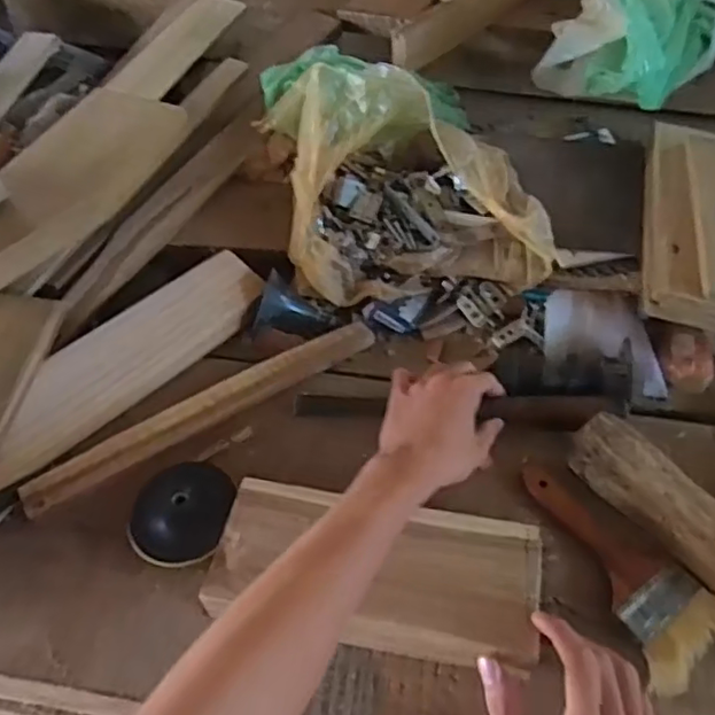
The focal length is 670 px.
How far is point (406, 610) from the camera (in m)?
0.479
